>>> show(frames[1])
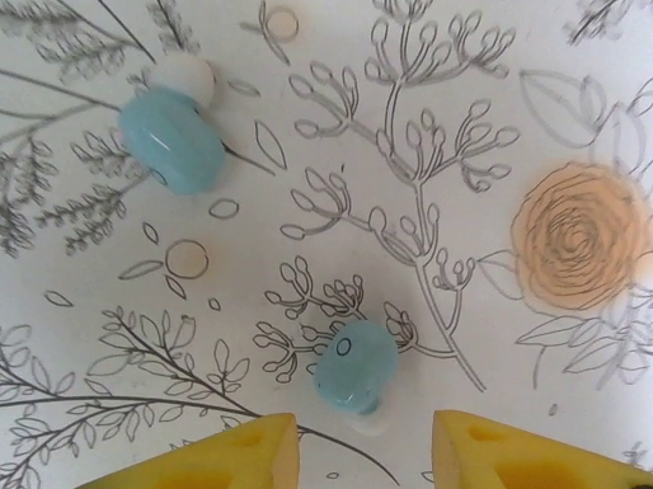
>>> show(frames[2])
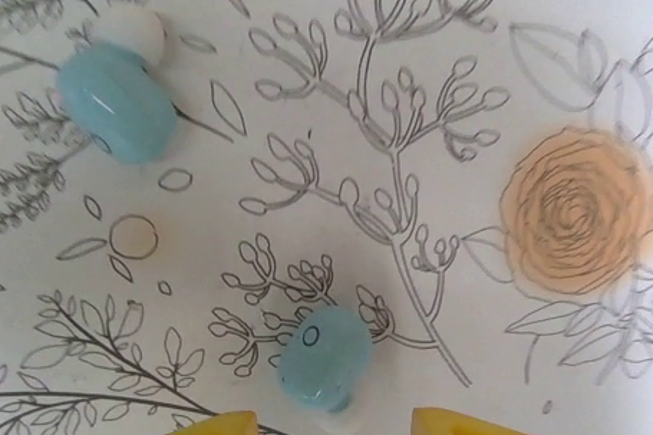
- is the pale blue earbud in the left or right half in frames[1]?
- left
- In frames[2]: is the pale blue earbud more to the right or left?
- left
